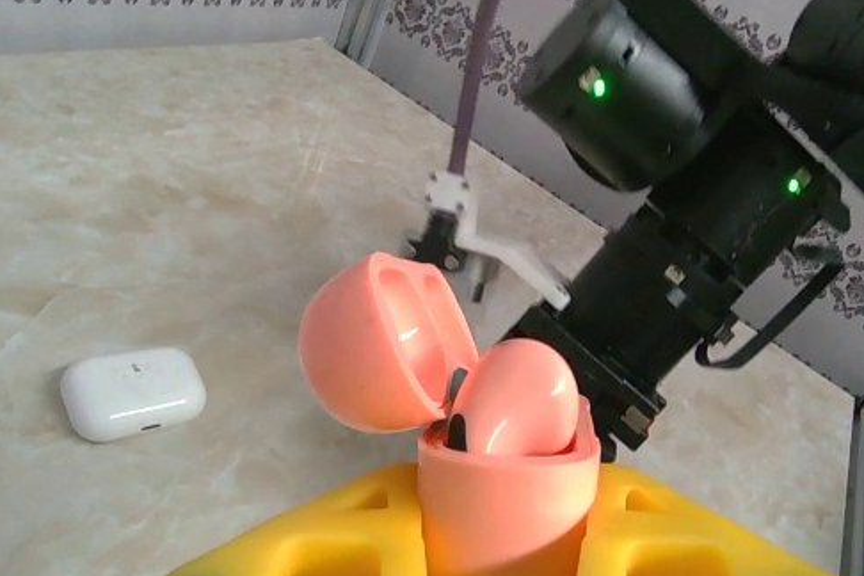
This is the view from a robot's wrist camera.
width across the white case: 3.9 cm.
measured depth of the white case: 32.3 cm.
